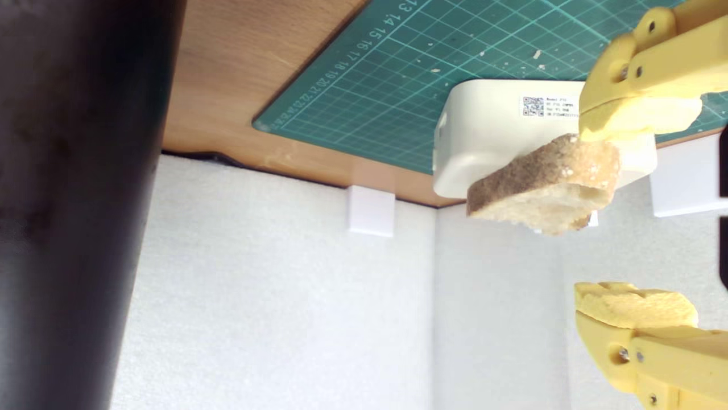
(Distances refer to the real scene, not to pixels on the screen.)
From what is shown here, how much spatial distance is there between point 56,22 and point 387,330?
58.5 cm

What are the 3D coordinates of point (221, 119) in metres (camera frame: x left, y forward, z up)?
(0.130, 0.423, 0.095)

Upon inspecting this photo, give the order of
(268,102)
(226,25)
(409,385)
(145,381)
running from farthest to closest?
(409,385)
(145,381)
(268,102)
(226,25)

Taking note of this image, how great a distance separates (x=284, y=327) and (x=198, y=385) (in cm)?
11.9

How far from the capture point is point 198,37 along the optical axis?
0.287m

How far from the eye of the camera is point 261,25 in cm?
27.0

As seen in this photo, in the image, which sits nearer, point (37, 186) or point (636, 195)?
point (37, 186)

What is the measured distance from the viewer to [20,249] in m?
0.109

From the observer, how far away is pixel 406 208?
2.297ft

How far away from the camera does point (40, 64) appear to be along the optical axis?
113 millimetres

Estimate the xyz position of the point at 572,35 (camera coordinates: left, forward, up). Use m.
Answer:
(-0.132, 0.255, 0.108)

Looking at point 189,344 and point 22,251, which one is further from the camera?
point 189,344

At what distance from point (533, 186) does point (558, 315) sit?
300 mm

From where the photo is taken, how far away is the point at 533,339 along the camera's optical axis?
0.528 m

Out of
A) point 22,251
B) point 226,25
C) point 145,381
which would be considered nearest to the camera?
point 22,251

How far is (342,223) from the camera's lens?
2.053 ft

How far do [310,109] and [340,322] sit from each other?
33.2 centimetres

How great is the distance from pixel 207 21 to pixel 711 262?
45.8 centimetres

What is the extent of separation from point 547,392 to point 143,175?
0.513 metres

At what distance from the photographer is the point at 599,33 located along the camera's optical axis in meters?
0.252

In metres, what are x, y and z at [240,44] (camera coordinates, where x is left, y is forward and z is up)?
(0.076, 0.291, 0.117)

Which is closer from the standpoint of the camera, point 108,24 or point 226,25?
point 108,24

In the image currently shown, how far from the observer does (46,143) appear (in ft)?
0.375
